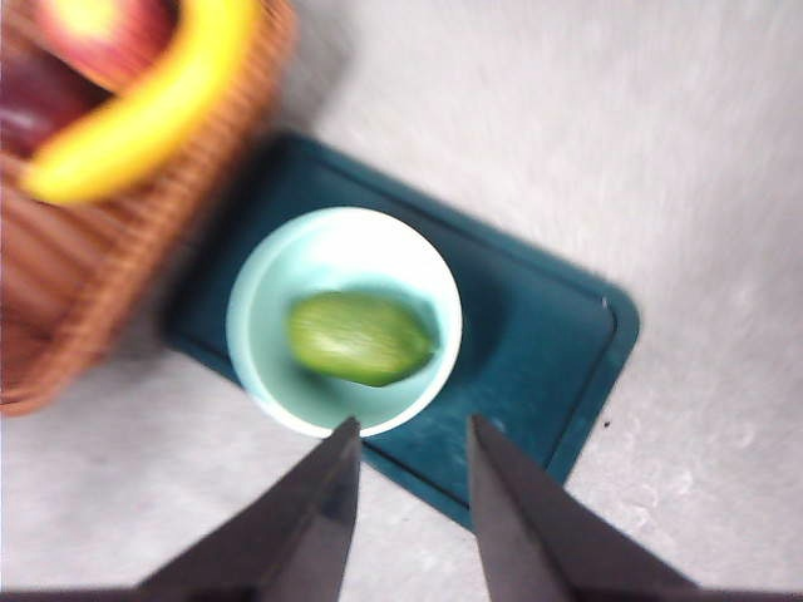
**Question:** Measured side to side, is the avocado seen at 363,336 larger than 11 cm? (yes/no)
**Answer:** No.

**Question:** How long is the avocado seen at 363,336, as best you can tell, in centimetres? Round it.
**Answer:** close to 8 cm

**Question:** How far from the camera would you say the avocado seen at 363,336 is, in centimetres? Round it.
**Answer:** Roughly 29 cm.

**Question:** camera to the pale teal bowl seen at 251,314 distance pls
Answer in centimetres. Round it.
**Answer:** It's roughly 30 cm from the lens.

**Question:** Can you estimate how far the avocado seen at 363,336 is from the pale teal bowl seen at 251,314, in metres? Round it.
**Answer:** Approximately 0.06 m.

